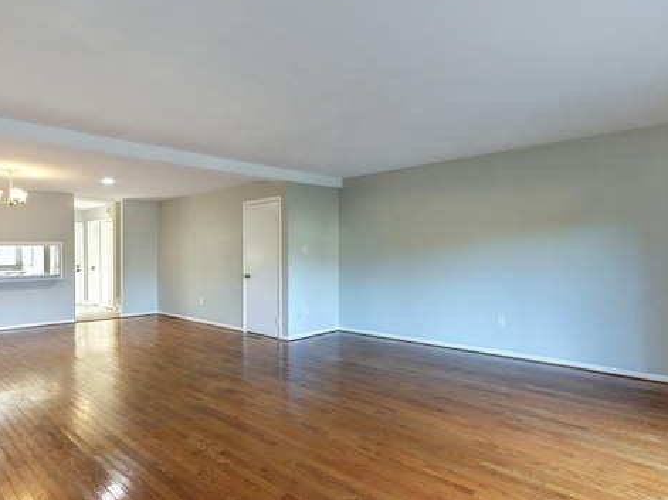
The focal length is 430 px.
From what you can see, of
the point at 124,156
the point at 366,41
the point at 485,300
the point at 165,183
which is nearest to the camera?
the point at 366,41

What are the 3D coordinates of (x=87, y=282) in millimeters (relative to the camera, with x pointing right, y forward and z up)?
(-5979, 9991, -792)

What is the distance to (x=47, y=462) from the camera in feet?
7.99

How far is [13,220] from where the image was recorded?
6.61m

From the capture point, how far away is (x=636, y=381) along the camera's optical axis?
4.22m

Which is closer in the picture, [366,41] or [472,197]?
[366,41]

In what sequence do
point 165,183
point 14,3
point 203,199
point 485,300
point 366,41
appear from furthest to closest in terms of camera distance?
point 203,199
point 165,183
point 485,300
point 366,41
point 14,3

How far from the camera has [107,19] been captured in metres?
2.06

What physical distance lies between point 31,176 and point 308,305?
163 inches

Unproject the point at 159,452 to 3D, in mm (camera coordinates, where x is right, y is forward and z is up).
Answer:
(-1103, 2600, -1280)

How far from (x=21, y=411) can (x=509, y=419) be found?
3.79m

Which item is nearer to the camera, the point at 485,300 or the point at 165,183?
the point at 485,300

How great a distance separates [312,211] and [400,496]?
4.63 meters

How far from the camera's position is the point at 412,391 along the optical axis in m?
3.89

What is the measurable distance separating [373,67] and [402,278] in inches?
145

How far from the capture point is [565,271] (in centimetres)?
469

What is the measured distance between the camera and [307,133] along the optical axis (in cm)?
415

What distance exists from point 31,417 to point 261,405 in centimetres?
175

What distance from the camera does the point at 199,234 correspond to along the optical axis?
753 cm

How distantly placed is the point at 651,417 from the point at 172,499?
136 inches

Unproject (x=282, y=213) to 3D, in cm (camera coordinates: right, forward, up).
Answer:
(-74, 606, 52)

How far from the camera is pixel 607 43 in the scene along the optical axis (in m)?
2.56
